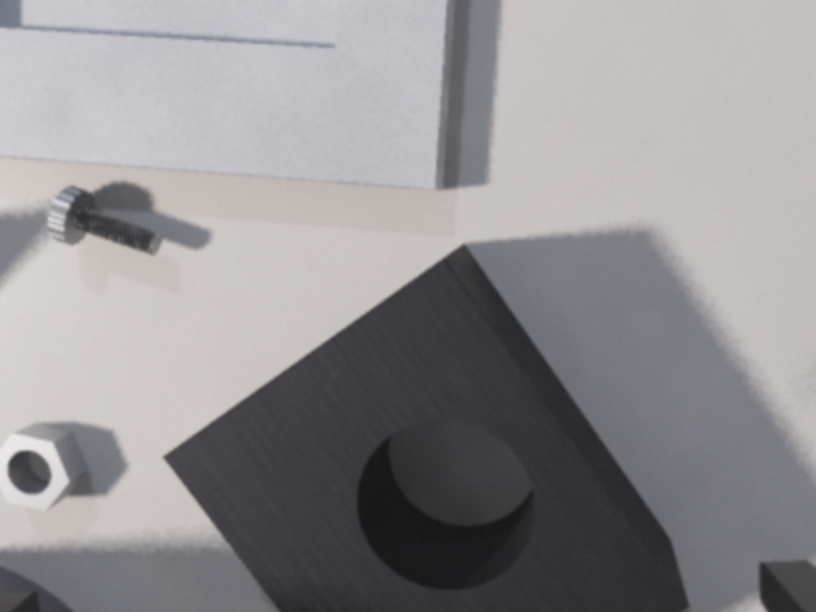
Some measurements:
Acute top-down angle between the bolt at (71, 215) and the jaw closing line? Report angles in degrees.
21
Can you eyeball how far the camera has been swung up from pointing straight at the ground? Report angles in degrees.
13
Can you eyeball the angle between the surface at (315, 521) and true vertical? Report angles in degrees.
90
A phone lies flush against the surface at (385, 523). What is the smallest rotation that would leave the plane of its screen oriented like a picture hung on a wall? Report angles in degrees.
0
